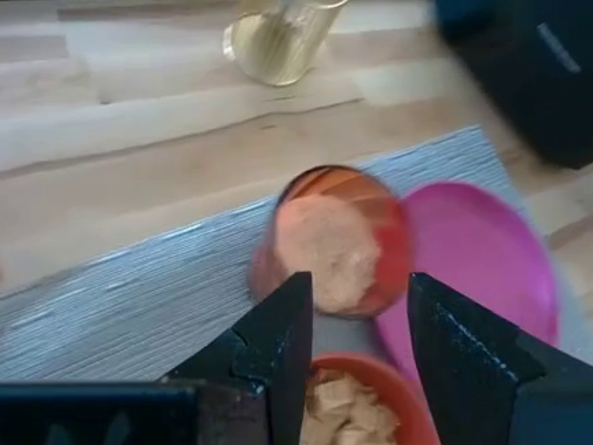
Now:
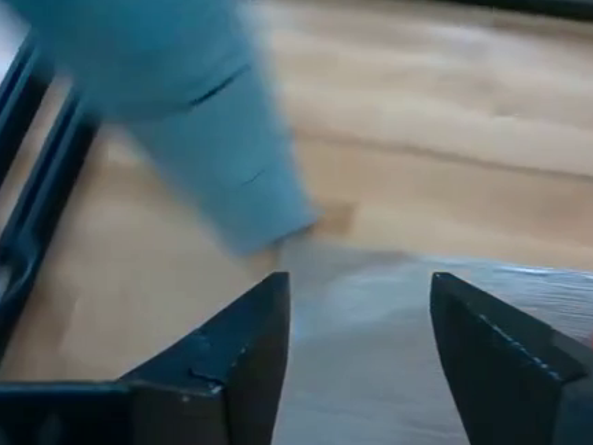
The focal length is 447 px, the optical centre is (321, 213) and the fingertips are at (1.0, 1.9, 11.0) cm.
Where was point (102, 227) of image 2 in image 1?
out of view
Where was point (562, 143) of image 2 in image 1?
[172, 110]
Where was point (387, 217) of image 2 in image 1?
[35, 245]
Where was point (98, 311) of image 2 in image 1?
out of view
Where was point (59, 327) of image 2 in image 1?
out of view
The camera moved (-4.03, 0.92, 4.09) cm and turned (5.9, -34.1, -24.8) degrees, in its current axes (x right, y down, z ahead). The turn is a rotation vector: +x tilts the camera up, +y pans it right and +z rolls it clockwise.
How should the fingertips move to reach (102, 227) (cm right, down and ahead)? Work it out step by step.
Same point in image 1: out of view, so can't triangulate
Depth by eye ≈ 31.1 cm
Right of the camera ≈ -15.4 cm
Down from the camera ≈ 1.0 cm
From the fingertips = (right, down, depth) - fingertips = (-15.4, 1.0, 31.1) - (1.0, 1.9, 11.0) = (-16.4, -0.9, 20.1) cm
Between the fingers? no
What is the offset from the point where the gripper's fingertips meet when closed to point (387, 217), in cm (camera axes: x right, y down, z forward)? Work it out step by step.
Same point in image 1: (35, 245)
Lens distortion: small
Without the rotation = (35, 245) rotated by (-5.9, 34.1, 24.8) degrees = (327, 231)
Shift in x = 327 - 387 = -60 px
Pixels from centre = 327 - 321 = 6 px
Depth = (focal length · move right - pixels from centre · move ahead) / shift = (447 · (-4.03) - 6 · 4.09) / (-60) = (-1801.41 - 24.54) / (-60) = -1825.95 / (-60) = 30.4 cm
Right of the camera = (x - centre x) · depth / focal length = (387 - 321) · 30.4 / 447 = 4.5 cm
Down from the camera = (y - centre y) · depth / focal length = (217 - 213) · 30.4 / 447 = 0.3 cm
From the fingertips = (right, down, depth) - fingertips = (4.5, 0.3, 30.4) - (1.0, 1.9, 11.0) = (3.5, -1.6, 19.4) cm
Between the fingers? no
